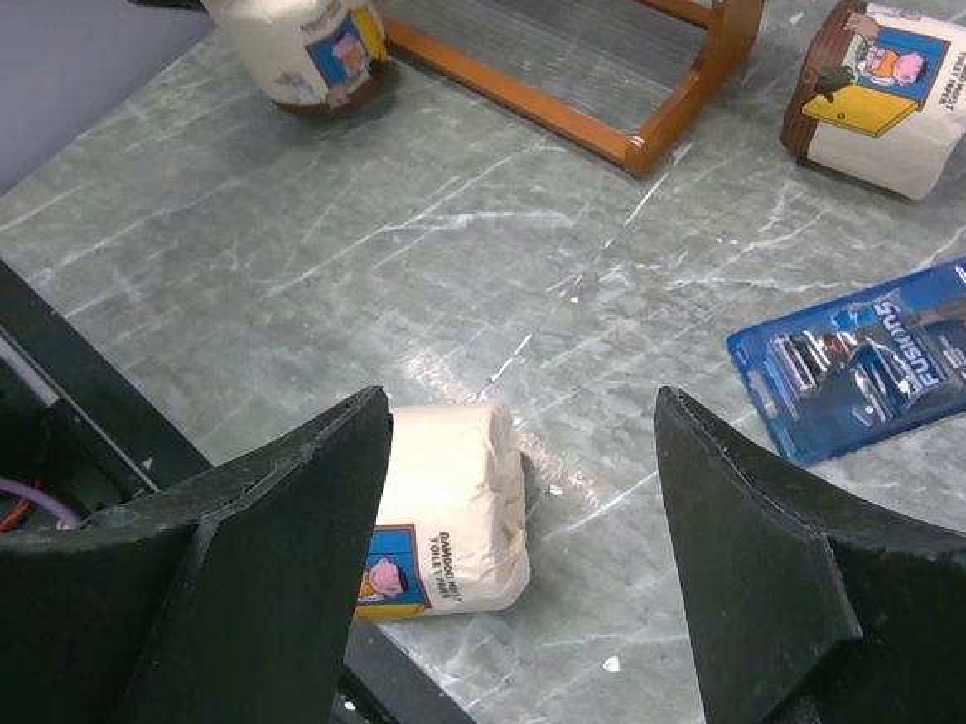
- Which of these two is closer to the gripper's fingertips: the blue packet or the white roll seen at (x=448, y=554)?
- the white roll
- In reach or out of reach: with a 40 inches straight-line reach from the fingertips, is the end cream-and-brown-wrapped roll seen at (x=892, y=78) within reach? Answer yes or no.
- yes
